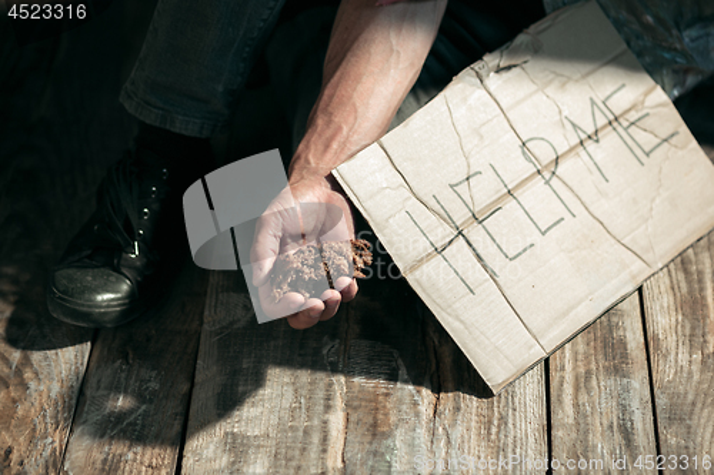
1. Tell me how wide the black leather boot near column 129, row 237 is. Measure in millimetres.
112
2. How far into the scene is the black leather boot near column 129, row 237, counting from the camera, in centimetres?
71.6
